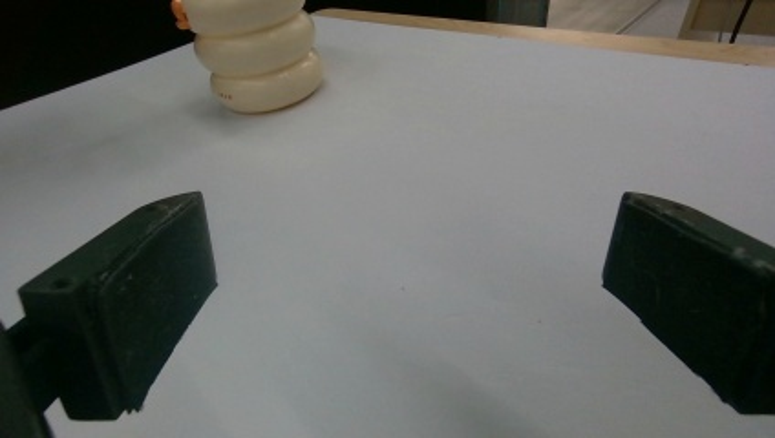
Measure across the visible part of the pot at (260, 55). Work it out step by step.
Real span ≈ 9.8 cm
Edge pixels: (198, 56), (318, 56)
Apparent span = 318 − 198 = 120 px
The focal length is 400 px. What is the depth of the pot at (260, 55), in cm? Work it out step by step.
Distance from the camera = focal length × real span ÷ apparent span = 400 × 9.8 ÷ 120 = 32.7 cm
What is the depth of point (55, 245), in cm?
24.5
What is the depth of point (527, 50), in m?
0.372
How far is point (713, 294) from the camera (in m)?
0.064
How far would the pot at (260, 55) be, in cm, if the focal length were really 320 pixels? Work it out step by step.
Distance from the camera = focal length × real span ÷ apparent span = 320 × 9.8 ÷ 120 = 26.1 cm
